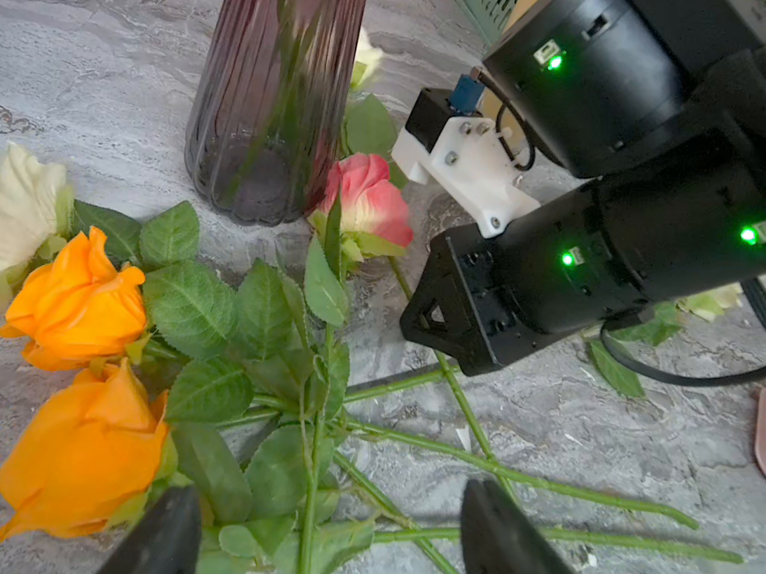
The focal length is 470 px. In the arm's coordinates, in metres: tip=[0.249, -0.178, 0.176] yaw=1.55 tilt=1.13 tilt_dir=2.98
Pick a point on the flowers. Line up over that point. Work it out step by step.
Flowers: pixel (311, 458)
Spot straight below the gripper: (242, 552)
Gap right in the image ≈ 0.029 m
Gap up in the image ≈ 0.036 m
Image right, in the arm's axes = (cos(yaw), sin(yaw)) = (cos(1.55), sin(1.55)) = (0.021, 1.000)
Image up, in the arm's axes = (-sin(yaw), cos(yaw)) = (-1.000, 0.021)
Move = gap right × image right + gap up × image up = 0.029 × (0.021, 1.000) + 0.036 × (-1.000, 0.021) = (-0.035, 0.030) m
Target = tip + move = (0.249, -0.178) + (-0.035, 0.030) = (0.214, -0.148) m
Length of the move = √((-0.035)² + 0.030²) = 0.046 m
Lined up to begin with (within 0.02 m)? 0.046 ≥ 0.02, so no
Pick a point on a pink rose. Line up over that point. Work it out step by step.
Pink rose: pixel (367, 201)
Spot straight below the gripper: (242, 552)
Gap right in the image ≈ 0.056 m
Gap up in the image ≈ 0.172 m
Image right, in the arm's axes = (cos(yaw), sin(yaw)) = (cos(1.55), sin(1.55)) = (0.021, 1.000)
Image up, in the arm's axes = (-sin(yaw), cos(yaw)) = (-1.000, 0.021)
Move = gap right × image right + gap up × image up = 0.056 × (0.021, 1.000) + 0.172 × (-1.000, 0.021) = (-0.171, 0.060) m
Target = tip + move = (0.249, -0.178) + (-0.171, 0.060) = (0.078, -0.118) m
Length of the move = √((-0.171)² + 0.060²) = 0.181 m
Lined up to begin with (within 0.02 m)? 0.181 ≥ 0.02, so no
